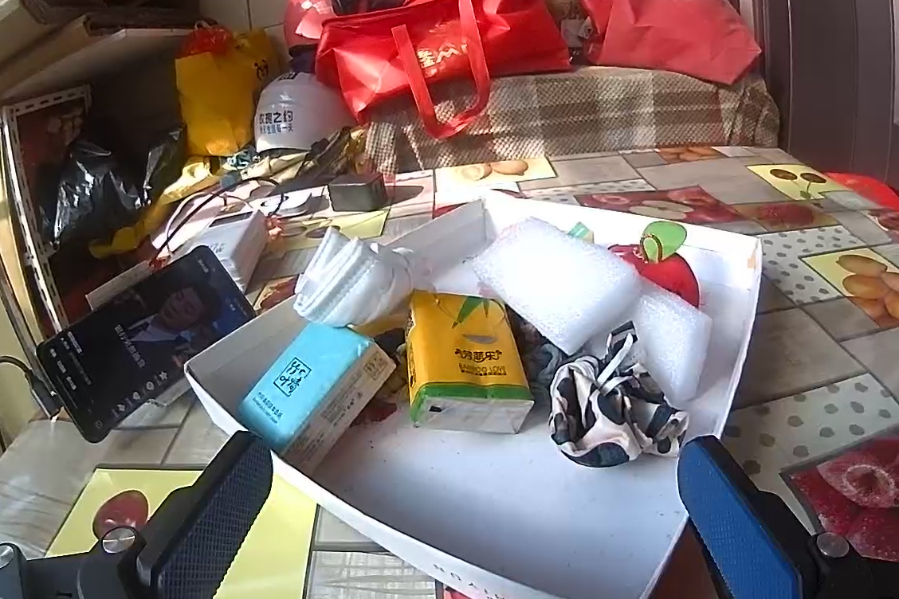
Move the black-and-white fabric scrunchie, not the camera: which way, horizontally, gets it centred in the image? left
Quick check: is the yellow tissue pack at (465, 359) narrow enough for fingers that open to 6.9 cm? (Y/N) Y
Which direction, right or left, gets the yellow tissue pack at (465, 359) over to the phone? left
how far and which way, in camera directions (left/right, up/down, forward/back), is the phone at (147, 335) from the shallow white box at (521, 503)? Answer in cm. Use signs: + is right and down and forward. [-24.0, -6.4, 8.1]
Toward the blue tissue pack at (314, 383): must the black-and-white fabric scrunchie shift left or right in the frame? left
